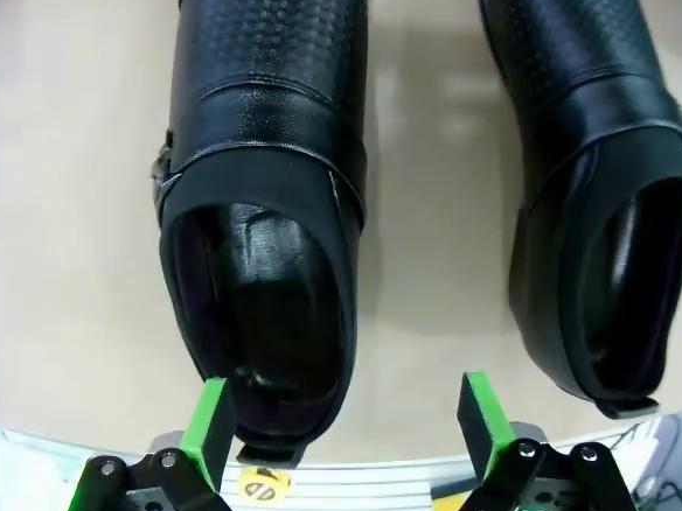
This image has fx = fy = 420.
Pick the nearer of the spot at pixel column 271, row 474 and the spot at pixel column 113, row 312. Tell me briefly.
The spot at pixel column 113, row 312 is closer.

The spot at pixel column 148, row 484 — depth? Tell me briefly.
Close to 8.2 centimetres.

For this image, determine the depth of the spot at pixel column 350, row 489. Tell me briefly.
Roughly 48.7 centimetres.

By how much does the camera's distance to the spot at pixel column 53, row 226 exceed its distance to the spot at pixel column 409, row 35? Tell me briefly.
Looks like 3.9 centimetres.

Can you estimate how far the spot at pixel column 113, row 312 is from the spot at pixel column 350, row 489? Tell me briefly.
They're about 39.5 centimetres apart.

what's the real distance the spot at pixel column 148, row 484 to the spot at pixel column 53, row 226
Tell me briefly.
That's roughly 20.5 centimetres.

